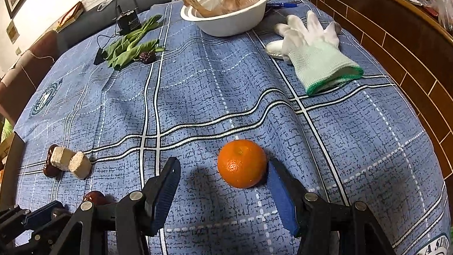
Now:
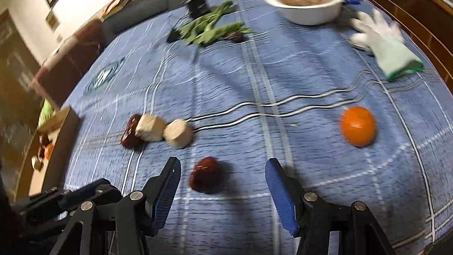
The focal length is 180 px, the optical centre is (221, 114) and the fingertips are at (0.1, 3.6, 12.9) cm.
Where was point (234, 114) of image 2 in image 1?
[122, 147]
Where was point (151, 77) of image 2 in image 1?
[74, 103]
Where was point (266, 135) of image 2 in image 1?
[141, 171]
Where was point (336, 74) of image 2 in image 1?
[237, 94]
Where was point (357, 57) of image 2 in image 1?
[267, 71]
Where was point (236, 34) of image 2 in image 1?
[146, 55]
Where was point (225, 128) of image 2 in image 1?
[114, 161]
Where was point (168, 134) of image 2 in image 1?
[71, 166]
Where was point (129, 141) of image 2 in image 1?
[50, 170]
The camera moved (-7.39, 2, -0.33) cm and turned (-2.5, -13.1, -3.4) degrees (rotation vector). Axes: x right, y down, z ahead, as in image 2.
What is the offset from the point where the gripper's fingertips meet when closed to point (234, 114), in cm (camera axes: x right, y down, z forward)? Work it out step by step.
In image 1: (122, 147)
Lens distortion: too large to triangulate
Estimated depth: about 17.8 cm
Right of the camera = (x - centre x) * depth / focal length = (234 - 221) * 17.8 / 180 = 1.3 cm
Down from the camera = (y - centre y) * depth / focal length = (114 - 114) * 17.8 / 180 = 0.0 cm
From the fingertips = (right, down, depth) - fingertips = (1.3, 0.0, 17.8) - (0.1, 3.6, 12.9) = (1.2, -3.6, 4.9) cm
Between the fingers? no
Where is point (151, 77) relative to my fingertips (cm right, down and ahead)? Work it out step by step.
In image 1: (74, 103)
Lens distortion: too large to triangulate
Estimated depth: about 28.6 cm
Right of the camera: about -12.1 cm
Down from the camera: about -6.3 cm
From the fingertips = (right, down, depth) - fingertips = (-12.1, -6.3, 28.6) - (0.1, 3.6, 12.9) = (-12.2, -9.9, 15.7) cm
Between the fingers? no
